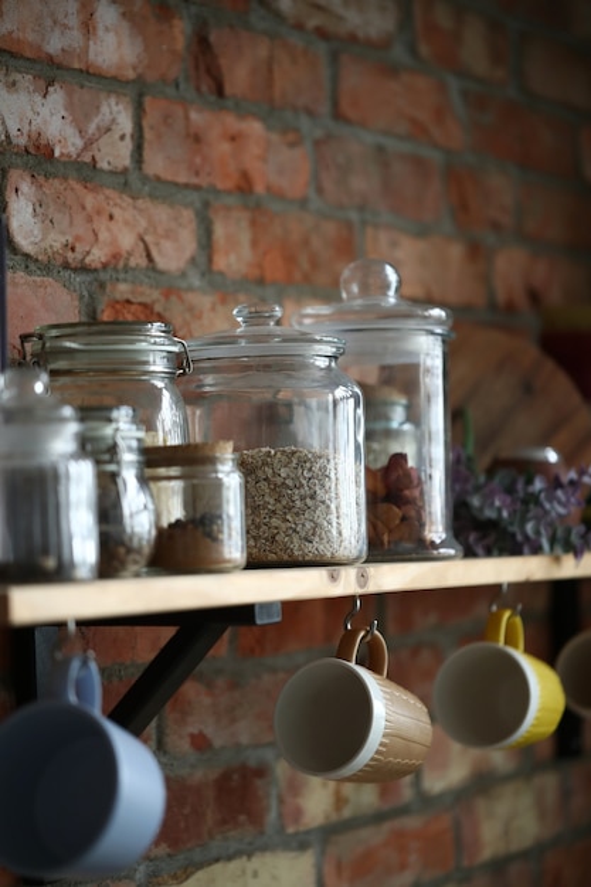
(1) Would you mind estimating how wide the jar of ground coffee near (197, 507) is?
Solution: 0.06 m
(2) Longest visible extent of the jar of ground coffee near (197, 507)?
Solution: 0.09 m
(3) How long would the clear glass canister near (397, 407) be if I held it up to a ruler?
Solution: 0.25 m
(4) Range to the glass jar lid near (108, 347)?
Solution: 1.56 m
(5) I want to know how far the clear glass canister near (397, 407) is from the yellow mug near (498, 690).
Solution: 0.26 m
